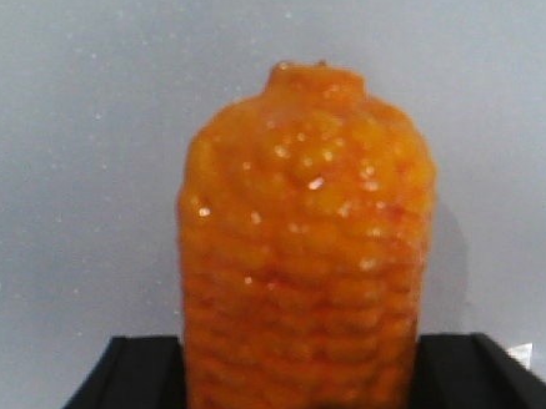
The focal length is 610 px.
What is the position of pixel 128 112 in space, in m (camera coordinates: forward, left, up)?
(0.134, 0.031, 0.020)

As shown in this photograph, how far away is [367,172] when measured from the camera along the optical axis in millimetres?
88

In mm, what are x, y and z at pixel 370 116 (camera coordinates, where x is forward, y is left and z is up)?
(91, -14, 13)

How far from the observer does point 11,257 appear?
141mm

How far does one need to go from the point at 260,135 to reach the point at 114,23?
60 millimetres

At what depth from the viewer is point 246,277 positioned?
0.090 metres

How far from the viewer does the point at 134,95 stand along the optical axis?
0.133 metres

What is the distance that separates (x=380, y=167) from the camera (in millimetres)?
88

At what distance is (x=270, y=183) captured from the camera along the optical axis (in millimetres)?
87

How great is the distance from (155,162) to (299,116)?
5.4 centimetres

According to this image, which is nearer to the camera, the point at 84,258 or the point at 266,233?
the point at 266,233

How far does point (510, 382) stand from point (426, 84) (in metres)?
0.062

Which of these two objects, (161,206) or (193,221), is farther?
(161,206)

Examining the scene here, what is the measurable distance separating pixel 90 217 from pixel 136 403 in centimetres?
5.7

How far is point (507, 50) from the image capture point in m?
0.123

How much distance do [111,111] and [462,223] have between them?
0.079 m

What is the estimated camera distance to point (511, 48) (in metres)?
0.123

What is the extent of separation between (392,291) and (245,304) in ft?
0.073

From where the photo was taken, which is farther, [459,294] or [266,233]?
[459,294]

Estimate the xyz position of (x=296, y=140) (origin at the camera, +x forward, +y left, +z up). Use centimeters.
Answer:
(8.8, -0.3, 0.9)

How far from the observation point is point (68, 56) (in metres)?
0.134
